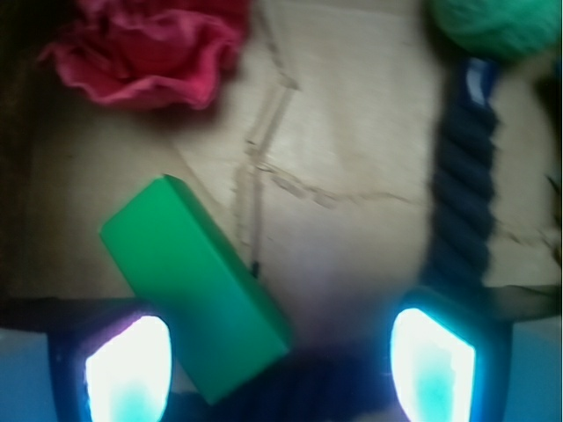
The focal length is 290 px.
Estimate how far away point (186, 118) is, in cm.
10.0
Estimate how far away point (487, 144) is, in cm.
8.3
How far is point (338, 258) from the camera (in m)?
0.097
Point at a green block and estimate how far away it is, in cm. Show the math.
Location: (174, 257)
Edge pixels: (136, 197), (255, 375)
Apparent span = √((255 − 136)² + (375 − 197)²) = 214 px
Physical span ≈ 6.0 cm
Depth = focal length × physical span / apparent span = 290 × 6.0 / 214 = 8.1 cm
